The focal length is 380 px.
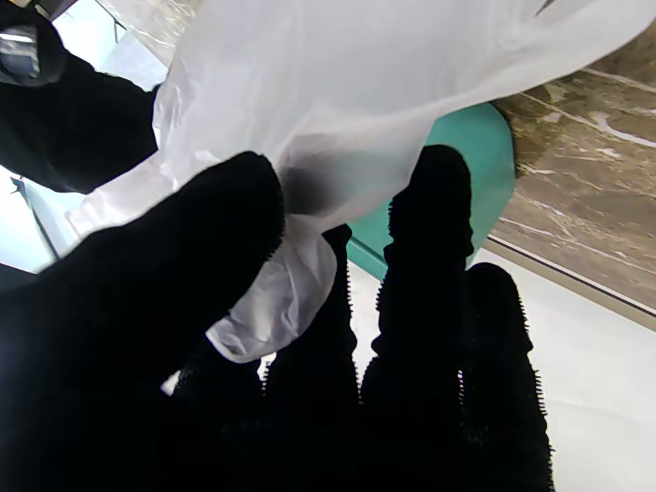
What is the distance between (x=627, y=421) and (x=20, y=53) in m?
0.625

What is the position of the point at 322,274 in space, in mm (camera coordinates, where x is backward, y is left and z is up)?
(-114, 2, -9)

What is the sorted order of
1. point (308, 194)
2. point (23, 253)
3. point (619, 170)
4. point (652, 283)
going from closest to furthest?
point (308, 194) → point (619, 170) → point (652, 283) → point (23, 253)

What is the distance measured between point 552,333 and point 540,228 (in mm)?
192

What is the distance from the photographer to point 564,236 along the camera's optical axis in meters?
0.415

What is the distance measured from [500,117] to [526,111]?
19 mm

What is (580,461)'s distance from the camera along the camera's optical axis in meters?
0.460

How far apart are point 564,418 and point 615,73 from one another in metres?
0.431

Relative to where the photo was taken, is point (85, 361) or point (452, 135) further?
point (452, 135)

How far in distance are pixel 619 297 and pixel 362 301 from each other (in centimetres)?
34.7

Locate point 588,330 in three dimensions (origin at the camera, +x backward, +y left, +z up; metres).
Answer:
(-0.526, -0.340, -0.112)

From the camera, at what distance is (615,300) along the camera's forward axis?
0.485 meters

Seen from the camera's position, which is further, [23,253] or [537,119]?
[23,253]

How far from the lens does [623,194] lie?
0.983ft

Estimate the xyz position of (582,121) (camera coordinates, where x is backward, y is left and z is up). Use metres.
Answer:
(-0.259, -0.163, 0.080)

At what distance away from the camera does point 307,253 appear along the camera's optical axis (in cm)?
11.1

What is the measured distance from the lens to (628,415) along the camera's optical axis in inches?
18.34

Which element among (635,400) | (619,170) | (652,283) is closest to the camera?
(619,170)

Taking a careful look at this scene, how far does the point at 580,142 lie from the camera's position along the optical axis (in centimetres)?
27.7

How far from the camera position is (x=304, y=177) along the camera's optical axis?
0.106 meters

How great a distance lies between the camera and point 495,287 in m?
0.130

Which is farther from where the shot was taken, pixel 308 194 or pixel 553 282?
pixel 553 282
